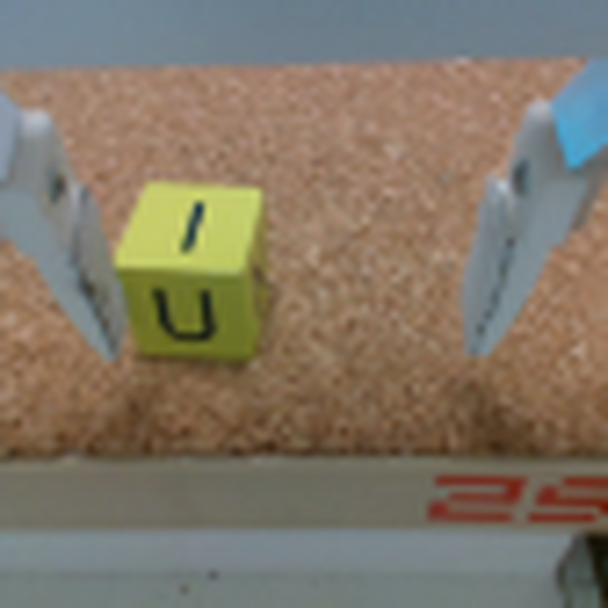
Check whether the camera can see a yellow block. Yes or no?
Yes
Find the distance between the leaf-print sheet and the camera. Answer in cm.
There isn't a leaf-print sheet in this view.
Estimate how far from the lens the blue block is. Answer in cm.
I'd need a view that shows the blue block, and this one doesn't.
